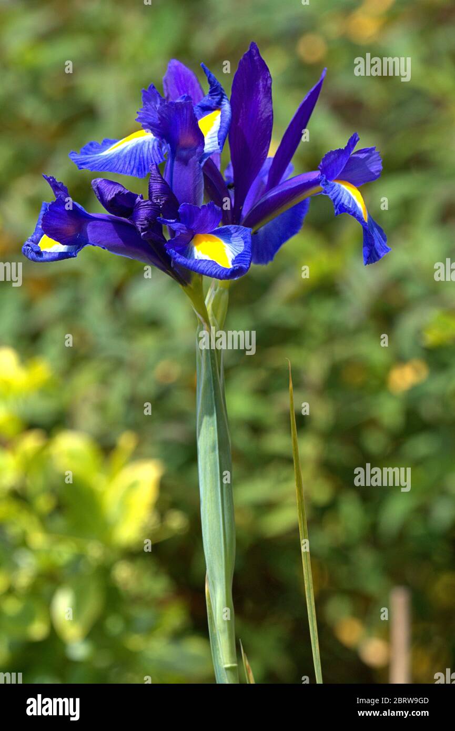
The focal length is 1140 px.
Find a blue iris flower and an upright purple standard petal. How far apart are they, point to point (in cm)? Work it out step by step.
Blue iris flower: at (198, 174), depth ≈ 32.8 cm
Upright purple standard petal: at (249, 123), depth ≈ 33.8 cm
Difference in the image plane ≈ 2.2 cm
Depth difference = 33.8 - 32.8 = 1.0 cm
Distance = √(difference in the image plane² + depth difference²) = √(2.2² + 1.0²) = 2.4 cm
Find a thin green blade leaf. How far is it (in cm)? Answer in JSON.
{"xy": [305, 538], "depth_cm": 31.7}
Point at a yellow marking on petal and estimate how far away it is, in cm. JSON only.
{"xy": [128, 139], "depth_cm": 35.2}
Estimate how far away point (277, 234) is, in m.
0.375
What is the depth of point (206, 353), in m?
0.330
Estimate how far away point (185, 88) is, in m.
0.349
